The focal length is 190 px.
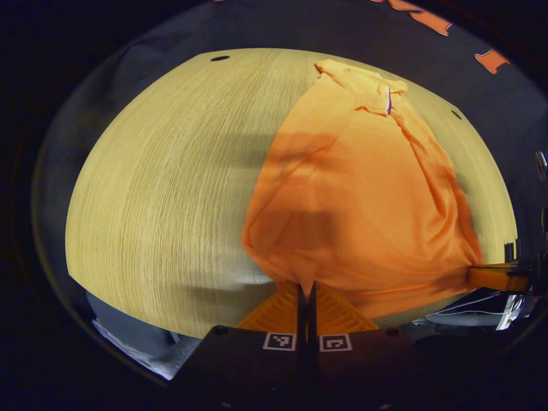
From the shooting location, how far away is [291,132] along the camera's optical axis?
21.1 centimetres

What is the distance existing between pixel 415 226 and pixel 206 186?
0.242m

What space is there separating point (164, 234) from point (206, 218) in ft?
0.177

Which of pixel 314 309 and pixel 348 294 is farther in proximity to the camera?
pixel 348 294

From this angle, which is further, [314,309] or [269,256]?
[269,256]

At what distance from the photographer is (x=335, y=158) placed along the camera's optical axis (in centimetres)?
19.7

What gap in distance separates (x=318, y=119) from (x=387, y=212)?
16.6cm

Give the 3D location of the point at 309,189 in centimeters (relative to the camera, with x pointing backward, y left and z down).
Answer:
(-18.0, -3.5, -1.8)

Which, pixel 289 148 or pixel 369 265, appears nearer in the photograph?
pixel 369 265

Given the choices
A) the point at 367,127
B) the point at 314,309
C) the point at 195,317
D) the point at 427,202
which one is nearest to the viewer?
the point at 314,309

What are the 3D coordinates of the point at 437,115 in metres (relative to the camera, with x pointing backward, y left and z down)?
(-0.282, -0.419, -0.290)

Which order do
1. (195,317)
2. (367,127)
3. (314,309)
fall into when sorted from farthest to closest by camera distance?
1. (367,127)
2. (195,317)
3. (314,309)

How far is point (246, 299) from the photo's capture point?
0.145 meters

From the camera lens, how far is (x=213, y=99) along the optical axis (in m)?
0.247

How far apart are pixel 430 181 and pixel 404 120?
0.147 metres

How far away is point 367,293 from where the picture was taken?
0.144 m

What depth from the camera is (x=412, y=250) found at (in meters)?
0.152

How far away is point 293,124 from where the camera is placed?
0.218 m

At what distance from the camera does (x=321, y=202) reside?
174 mm

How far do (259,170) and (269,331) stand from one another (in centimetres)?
16.7

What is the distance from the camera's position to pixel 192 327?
0.431 ft

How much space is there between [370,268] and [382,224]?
5.5cm

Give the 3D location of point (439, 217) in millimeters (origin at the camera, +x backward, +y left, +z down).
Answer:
(-168, -218, 17)
